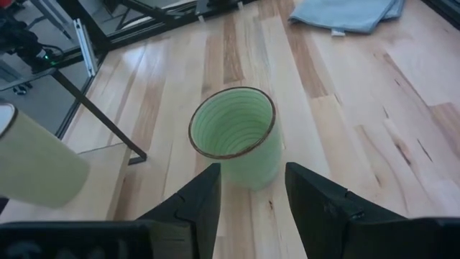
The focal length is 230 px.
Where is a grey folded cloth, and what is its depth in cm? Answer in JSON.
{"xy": [345, 15], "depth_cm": 41.7}
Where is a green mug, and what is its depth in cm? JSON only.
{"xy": [233, 137], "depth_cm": 29.5}
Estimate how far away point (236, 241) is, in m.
0.259
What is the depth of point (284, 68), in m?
0.403
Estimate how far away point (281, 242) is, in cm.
24.3
